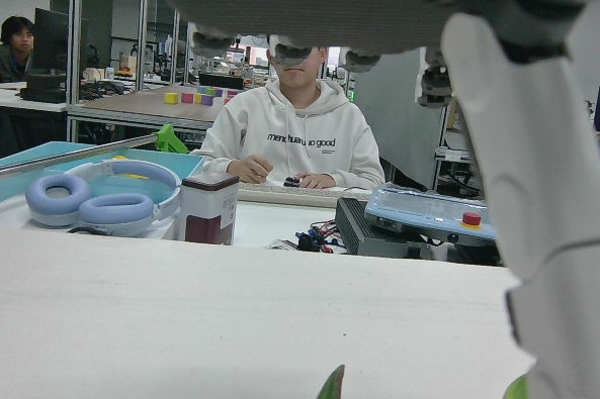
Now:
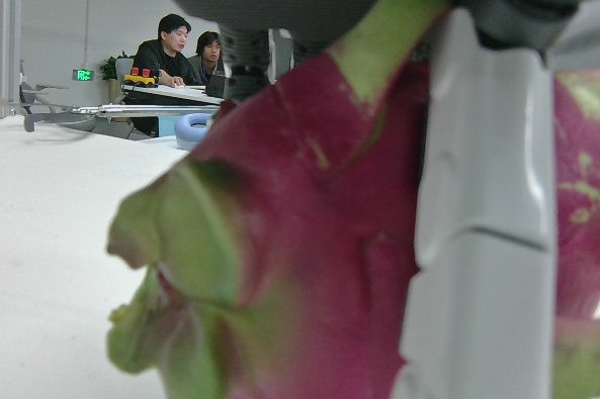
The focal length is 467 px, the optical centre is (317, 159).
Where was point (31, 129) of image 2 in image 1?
out of view
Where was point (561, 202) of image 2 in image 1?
out of view
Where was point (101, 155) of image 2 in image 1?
out of view
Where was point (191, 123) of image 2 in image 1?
[46, 189]
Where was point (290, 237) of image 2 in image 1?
out of view
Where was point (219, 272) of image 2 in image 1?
out of view
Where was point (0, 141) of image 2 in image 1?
out of view
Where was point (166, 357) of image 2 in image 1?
out of view
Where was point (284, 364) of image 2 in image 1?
out of view
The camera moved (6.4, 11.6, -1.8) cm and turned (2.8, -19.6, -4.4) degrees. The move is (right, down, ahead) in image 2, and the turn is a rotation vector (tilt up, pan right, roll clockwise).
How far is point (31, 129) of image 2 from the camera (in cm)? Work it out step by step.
Match in image 1: out of view, so can't triangulate
Estimated depth ≈ 58.9 cm
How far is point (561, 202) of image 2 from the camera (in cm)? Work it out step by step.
Match in image 1: out of view, so can't triangulate
Estimated depth ≈ 7.8 cm
